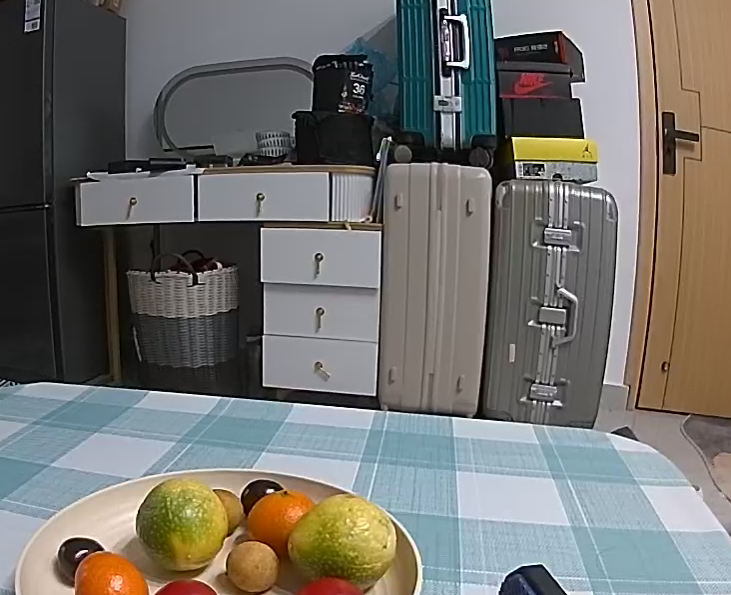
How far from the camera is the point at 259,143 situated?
2086 millimetres

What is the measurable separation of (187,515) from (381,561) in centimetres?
10.6

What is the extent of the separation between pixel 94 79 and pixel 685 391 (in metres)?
2.736

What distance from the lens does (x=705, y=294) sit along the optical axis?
236.1cm

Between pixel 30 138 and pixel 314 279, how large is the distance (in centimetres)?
114.9

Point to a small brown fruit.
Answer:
(251, 567)

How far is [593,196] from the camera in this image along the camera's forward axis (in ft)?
5.778

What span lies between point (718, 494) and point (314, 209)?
151.2cm

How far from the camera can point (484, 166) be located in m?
1.830

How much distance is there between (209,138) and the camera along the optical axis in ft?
7.545

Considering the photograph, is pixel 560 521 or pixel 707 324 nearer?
pixel 560 521

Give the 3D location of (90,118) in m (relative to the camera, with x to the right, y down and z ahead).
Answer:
(-1.006, -0.720, 2.111)

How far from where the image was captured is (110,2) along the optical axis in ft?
7.673

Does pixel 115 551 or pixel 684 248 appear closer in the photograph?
pixel 115 551

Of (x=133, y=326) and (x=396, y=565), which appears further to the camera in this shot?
(x=133, y=326)

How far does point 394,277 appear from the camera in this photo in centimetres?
185.1

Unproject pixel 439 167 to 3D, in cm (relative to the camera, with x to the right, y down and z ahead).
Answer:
(22.5, -38.2, 177.6)

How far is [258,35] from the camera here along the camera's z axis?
2353 mm
